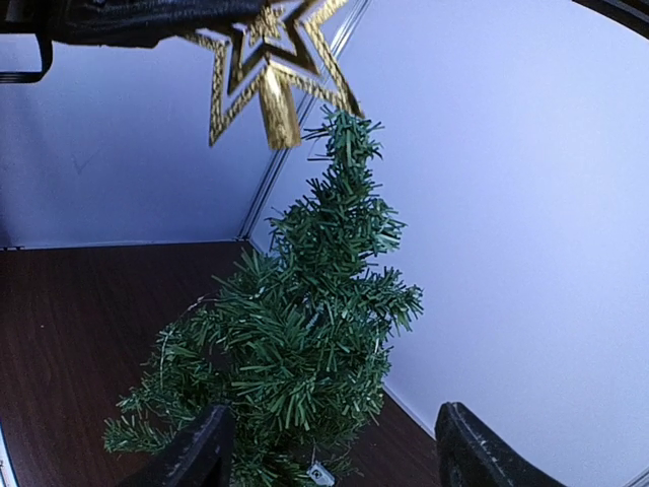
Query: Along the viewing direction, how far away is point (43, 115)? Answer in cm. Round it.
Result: 45
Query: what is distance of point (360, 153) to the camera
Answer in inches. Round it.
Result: 7
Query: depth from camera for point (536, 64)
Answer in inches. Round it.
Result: 21
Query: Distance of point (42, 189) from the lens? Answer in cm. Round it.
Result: 52
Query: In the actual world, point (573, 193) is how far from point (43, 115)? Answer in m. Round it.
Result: 0.99
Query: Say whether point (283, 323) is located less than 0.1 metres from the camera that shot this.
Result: Nope
